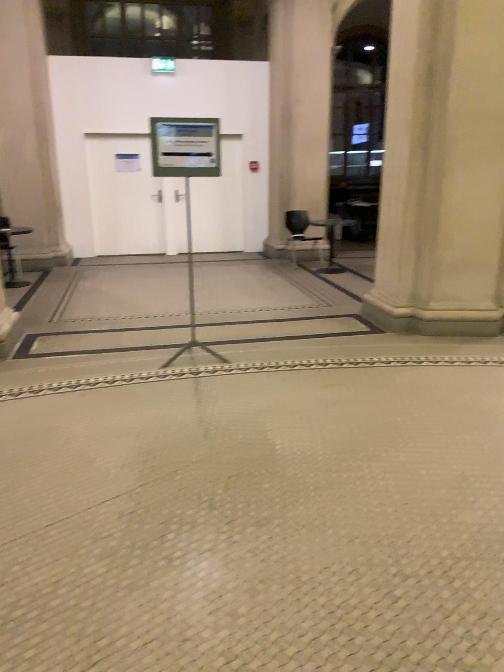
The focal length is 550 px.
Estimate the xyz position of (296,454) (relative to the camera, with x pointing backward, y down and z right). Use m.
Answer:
(-2.98, 0.68, 0.25)

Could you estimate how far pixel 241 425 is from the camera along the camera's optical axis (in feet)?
10.9

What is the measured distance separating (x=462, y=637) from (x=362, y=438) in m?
1.39

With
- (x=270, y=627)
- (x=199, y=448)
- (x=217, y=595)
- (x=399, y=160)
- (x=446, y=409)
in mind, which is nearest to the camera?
(x=270, y=627)

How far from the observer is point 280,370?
4.20 metres

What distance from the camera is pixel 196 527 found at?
2.38 m

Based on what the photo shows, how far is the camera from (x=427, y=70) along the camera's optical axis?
459cm

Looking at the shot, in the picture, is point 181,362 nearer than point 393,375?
No

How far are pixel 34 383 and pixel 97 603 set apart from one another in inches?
91.2

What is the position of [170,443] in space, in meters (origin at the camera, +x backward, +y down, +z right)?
(-3.11, 0.65, -0.45)

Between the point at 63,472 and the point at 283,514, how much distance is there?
3.80ft

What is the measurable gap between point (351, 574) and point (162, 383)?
86.8 inches

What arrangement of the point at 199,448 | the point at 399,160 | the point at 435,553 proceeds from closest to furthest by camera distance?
1. the point at 435,553
2. the point at 199,448
3. the point at 399,160

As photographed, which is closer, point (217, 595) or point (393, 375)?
point (217, 595)

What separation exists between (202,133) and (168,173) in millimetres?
383

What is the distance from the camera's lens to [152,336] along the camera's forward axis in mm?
4938

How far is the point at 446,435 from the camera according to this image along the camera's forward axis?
3152mm

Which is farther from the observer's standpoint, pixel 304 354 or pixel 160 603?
pixel 304 354

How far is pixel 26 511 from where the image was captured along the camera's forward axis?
2500 mm

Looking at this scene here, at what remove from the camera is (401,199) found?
4.90m

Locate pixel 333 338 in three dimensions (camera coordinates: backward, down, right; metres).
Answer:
(-4.88, 0.09, 0.73)

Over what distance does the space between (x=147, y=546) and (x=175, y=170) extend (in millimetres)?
2707

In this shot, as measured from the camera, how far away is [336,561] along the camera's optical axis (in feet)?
7.09
